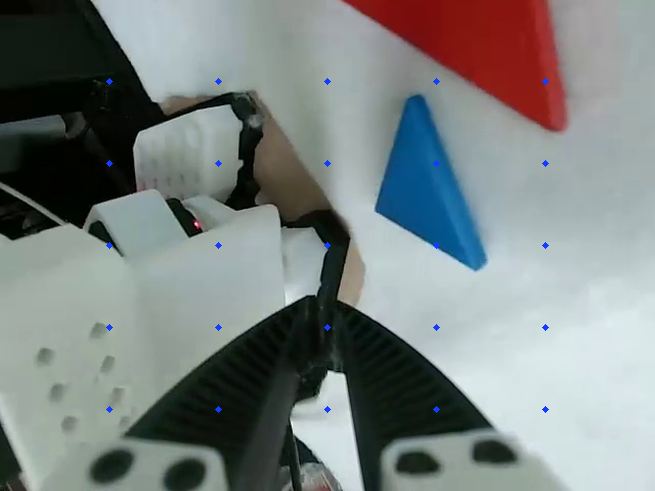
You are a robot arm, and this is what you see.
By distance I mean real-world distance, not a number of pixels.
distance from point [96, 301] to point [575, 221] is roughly 12cm
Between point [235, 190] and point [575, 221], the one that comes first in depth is point [575, 221].
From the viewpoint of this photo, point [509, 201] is 12cm away.
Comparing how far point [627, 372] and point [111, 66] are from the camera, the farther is point [111, 66].
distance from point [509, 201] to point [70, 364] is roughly 12cm
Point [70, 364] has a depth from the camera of 12cm.
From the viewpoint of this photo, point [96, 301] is 13cm away.
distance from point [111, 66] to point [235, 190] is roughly 9cm
